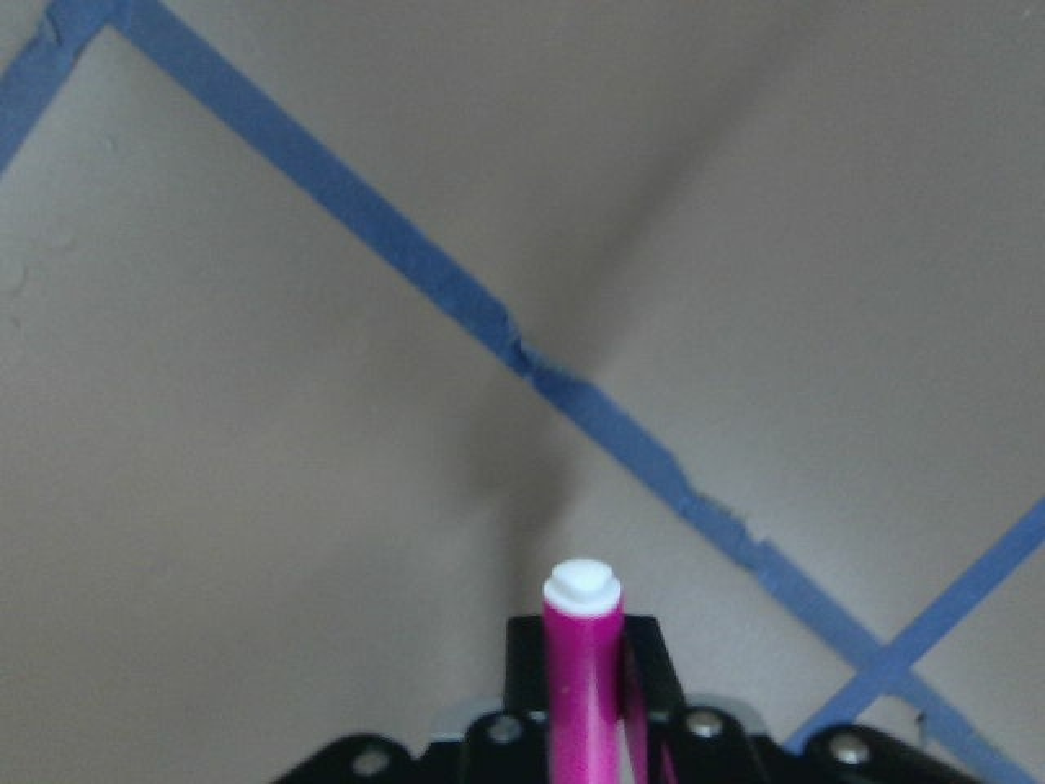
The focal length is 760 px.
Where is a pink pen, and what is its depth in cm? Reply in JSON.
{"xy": [583, 686], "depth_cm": 12.8}
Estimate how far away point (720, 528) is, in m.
0.187
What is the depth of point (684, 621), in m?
0.193
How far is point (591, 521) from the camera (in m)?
0.185
